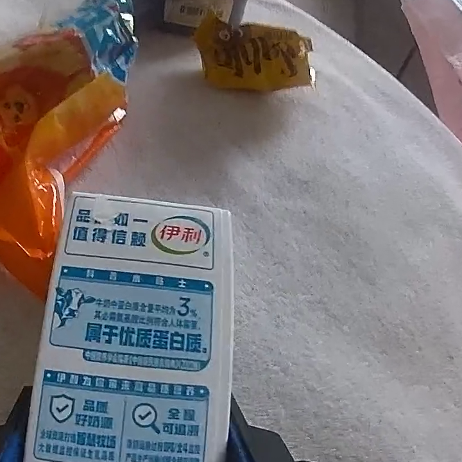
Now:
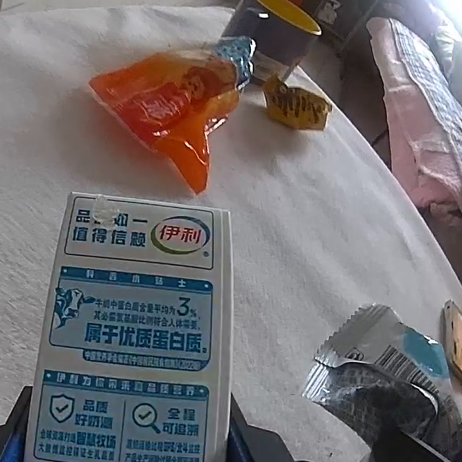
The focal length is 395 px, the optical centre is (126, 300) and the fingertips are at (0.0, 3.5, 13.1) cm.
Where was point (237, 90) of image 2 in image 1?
[105, 74]
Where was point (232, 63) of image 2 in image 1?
[80, 37]
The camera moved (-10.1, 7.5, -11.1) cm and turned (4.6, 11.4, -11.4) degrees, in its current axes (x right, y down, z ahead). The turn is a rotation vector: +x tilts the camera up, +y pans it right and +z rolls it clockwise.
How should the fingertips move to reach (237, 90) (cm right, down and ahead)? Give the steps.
In image 1: (105, 74)
Lens distortion: too large to triangulate
Depth ~ 24.9 cm
Right of the camera ~ 8.1 cm
Down from the camera ~ -15.2 cm
From the fingertips = (right, down, depth) - fingertips = (8.1, -15.2, 24.9) - (0.0, 3.5, 13.1) = (8.1, -18.7, 11.8) cm
Would closing now pinch that exact spot? no
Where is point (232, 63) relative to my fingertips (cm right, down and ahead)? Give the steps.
In image 1: (80, 37)
Lens distortion: too large to triangulate
Depth ~ 23.6 cm
Right of the camera ~ 7.6 cm
Down from the camera ~ -16.9 cm
From the fingertips = (right, down, depth) - fingertips = (7.6, -16.9, 23.6) - (0.0, 3.5, 13.1) = (7.6, -20.4, 10.5) cm
Would closing now pinch that exact spot? no
